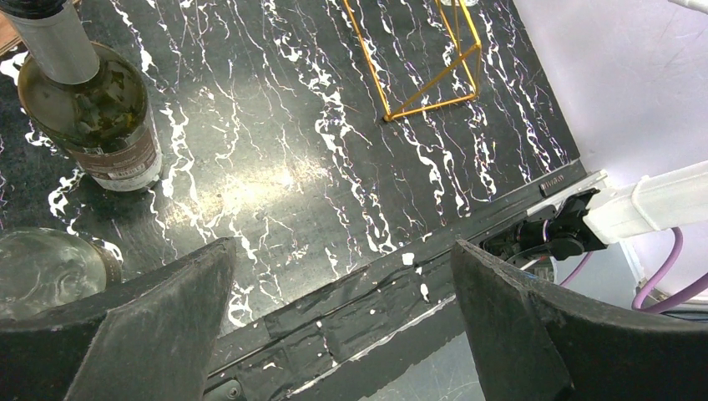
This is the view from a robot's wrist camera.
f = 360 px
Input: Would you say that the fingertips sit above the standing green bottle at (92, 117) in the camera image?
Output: no
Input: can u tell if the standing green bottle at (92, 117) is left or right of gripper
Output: left
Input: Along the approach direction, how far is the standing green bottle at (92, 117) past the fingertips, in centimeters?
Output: 11.0
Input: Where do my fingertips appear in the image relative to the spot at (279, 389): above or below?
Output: above
